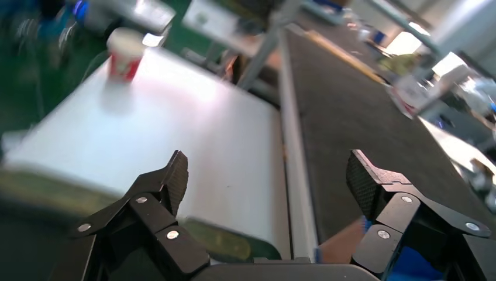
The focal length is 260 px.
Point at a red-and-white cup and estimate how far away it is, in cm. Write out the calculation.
Location: (124, 56)
Opposite edges: (110, 55), (143, 53)
Size in pixels = √((143 - 110)² + (55 - 53)²) = 33 px
True size ≈ 7.6 cm
Distance = focal length · true size / size in pixels = 260 · 7.6 / 33 = 59.9 cm
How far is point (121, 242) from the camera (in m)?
0.094
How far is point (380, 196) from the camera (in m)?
0.114
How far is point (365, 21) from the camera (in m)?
4.159
